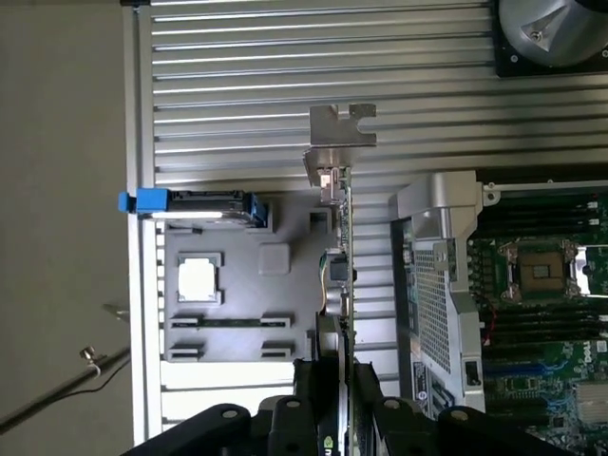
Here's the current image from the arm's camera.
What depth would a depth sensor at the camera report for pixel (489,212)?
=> 458 mm
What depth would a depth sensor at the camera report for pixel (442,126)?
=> 488 mm
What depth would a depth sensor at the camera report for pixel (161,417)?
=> 468 mm
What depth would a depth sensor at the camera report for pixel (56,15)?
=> 1373 mm
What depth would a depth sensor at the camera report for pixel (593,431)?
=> 445 mm
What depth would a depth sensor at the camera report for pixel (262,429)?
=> 103 mm
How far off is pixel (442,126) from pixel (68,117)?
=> 1376 mm
